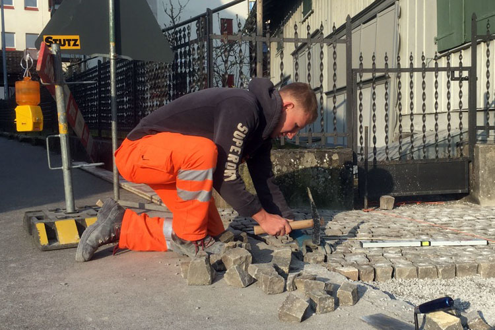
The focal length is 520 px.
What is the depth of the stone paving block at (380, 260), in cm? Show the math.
Edge pixels: (367, 255), (391, 263)
Real size: about 18.7 cm
Apparent size = sqrt((391 - 367)^2 + (263 - 255)^2) = 25 px
Distance from the camera = focal length * real size / apparent size = 520 * 18.7 / 25 = 389.0 cm
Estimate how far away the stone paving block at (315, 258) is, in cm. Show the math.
Edge pixels: (303, 257), (325, 258)
Real size: about 16.2 cm
Apparent size = sqrt((325 - 303)^2 + (258 - 257)^2) = 22 px
Distance from the camera = focal length * real size / apparent size = 520 * 16.2 / 22 = 382.9 cm
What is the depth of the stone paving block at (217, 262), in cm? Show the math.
Edge pixels: (213, 254), (220, 271)
Real size: about 13.1 cm
Apparent size = sqrt((220 - 213)^2 + (271 - 254)^2) = 18 px
Distance from the camera = focal length * real size / apparent size = 520 * 13.1 / 18 = 378.4 cm
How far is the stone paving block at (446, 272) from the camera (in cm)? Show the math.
Edge pixels: (436, 268), (455, 268)
Real size: about 14.0 cm
Apparent size = 455 - 436 = 19 px
Distance from the camera = focal length * real size / apparent size = 520 * 14.0 / 19 = 383.2 cm
